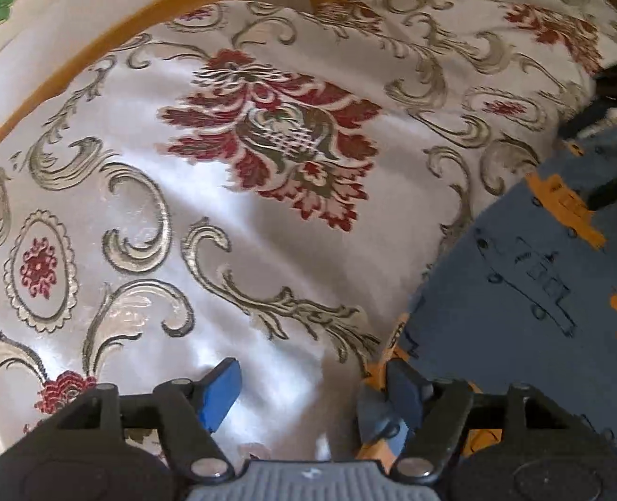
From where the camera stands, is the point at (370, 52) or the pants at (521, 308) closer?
The pants at (521, 308)
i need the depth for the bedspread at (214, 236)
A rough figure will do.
Around 194 mm
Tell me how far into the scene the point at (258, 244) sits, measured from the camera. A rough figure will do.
Around 201 mm
